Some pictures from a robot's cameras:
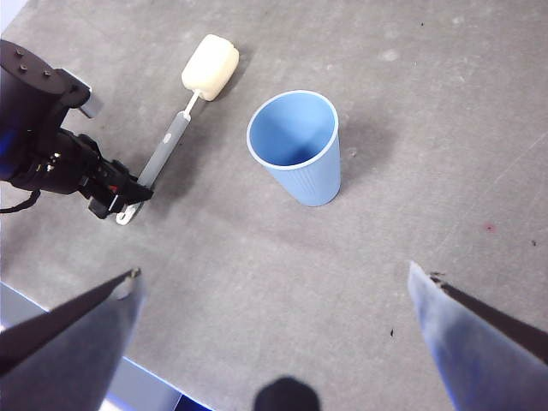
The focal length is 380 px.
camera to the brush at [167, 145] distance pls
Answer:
504 mm
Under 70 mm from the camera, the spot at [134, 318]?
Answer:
No
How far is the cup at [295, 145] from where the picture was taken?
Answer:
411 mm
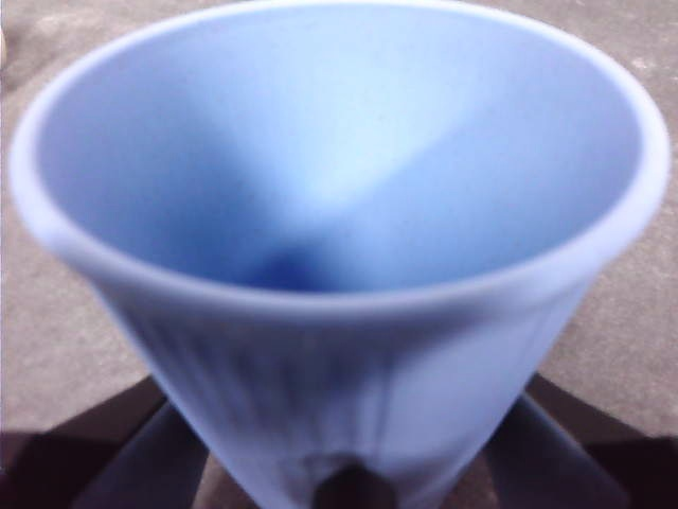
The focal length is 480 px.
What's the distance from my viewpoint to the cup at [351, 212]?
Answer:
117 mm
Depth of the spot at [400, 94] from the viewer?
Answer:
100 mm
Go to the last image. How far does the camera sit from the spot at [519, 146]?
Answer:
88 mm
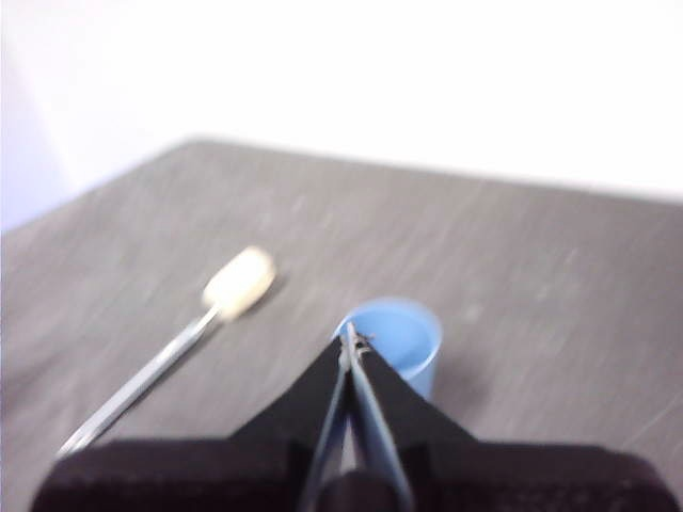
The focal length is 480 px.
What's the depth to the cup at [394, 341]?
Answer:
394 mm
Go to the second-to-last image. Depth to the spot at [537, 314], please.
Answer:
53 mm
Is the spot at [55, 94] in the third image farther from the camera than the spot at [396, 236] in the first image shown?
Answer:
Yes
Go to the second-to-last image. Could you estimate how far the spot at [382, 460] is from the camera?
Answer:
71 mm
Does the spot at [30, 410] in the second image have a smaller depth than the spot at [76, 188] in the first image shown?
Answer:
Yes
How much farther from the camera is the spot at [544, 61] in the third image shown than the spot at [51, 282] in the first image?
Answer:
176 mm
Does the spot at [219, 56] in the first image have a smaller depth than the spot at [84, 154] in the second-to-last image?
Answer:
No
